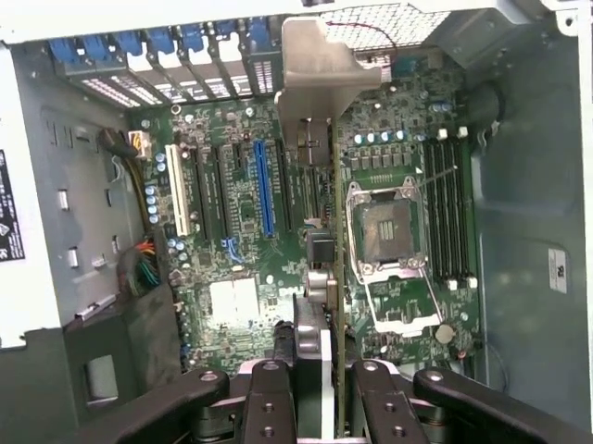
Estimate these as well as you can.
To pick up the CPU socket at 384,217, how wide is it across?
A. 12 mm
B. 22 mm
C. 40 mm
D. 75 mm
D.

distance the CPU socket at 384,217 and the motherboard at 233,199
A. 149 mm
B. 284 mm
A.

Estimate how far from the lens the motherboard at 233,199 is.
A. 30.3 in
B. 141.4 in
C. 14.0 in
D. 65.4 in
C.

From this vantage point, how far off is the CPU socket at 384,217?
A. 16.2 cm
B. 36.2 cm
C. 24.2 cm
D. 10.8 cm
B.

